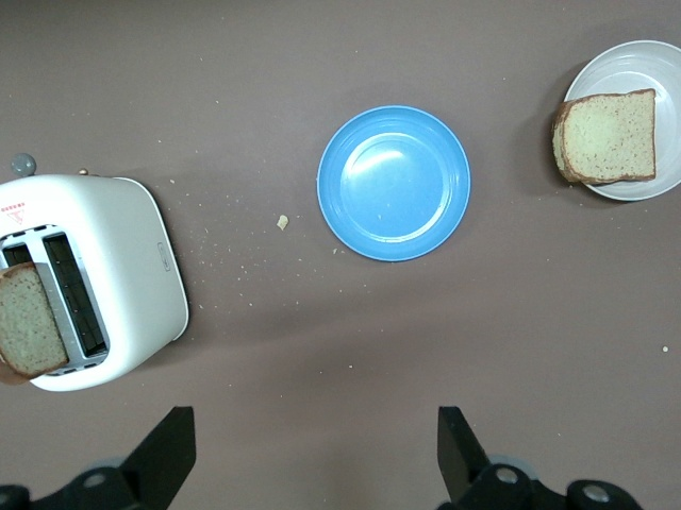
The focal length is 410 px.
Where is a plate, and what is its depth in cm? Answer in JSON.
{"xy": [394, 177], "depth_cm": 54.4}
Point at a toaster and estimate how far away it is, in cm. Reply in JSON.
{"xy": [90, 231], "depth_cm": 40.4}
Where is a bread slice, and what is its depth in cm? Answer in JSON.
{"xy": [603, 132], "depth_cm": 51.2}
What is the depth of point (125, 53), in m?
0.53
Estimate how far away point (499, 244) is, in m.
0.57
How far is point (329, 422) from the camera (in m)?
0.60
